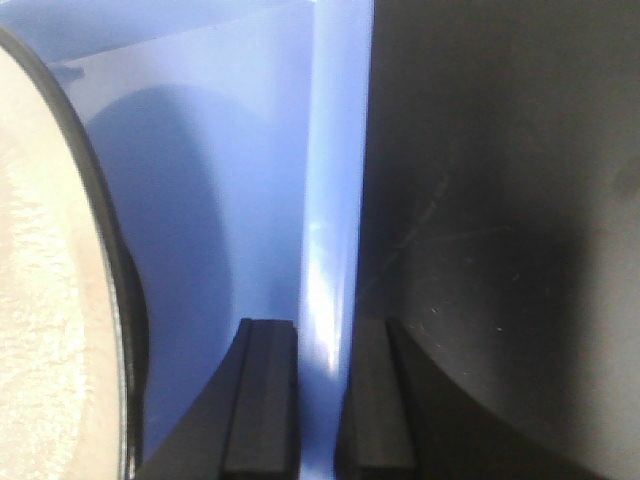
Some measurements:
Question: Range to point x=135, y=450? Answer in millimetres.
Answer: Roughly 100 millimetres from the viewpoint.

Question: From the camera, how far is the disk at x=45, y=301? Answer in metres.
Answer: It's 0.148 metres away.

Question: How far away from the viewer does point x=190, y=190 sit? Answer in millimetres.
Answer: It's 184 millimetres away.

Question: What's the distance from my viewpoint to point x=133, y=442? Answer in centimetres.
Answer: Maybe 10.0 centimetres.

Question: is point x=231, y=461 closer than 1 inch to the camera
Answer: no

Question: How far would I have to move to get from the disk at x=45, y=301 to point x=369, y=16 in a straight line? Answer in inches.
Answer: The distance is about 4.8 inches.

